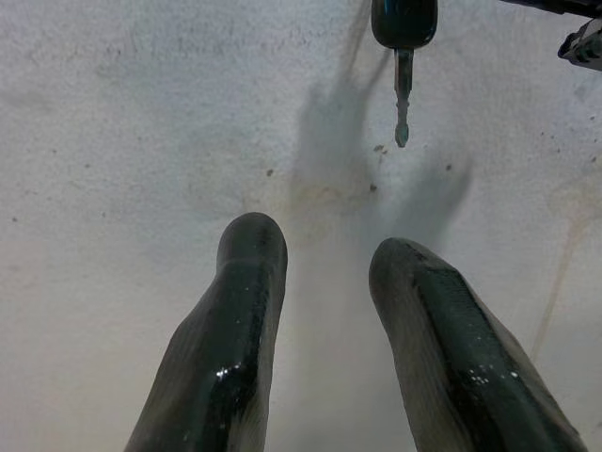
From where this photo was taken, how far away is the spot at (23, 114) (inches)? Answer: approx. 7.7 in
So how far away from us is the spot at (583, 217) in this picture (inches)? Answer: approx. 11.6 in
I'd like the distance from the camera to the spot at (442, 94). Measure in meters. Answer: approx. 0.232 m
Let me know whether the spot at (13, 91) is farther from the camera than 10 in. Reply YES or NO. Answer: NO
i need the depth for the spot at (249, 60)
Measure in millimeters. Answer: approx. 205 mm
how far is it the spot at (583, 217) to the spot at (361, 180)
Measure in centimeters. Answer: approx. 18.7 cm
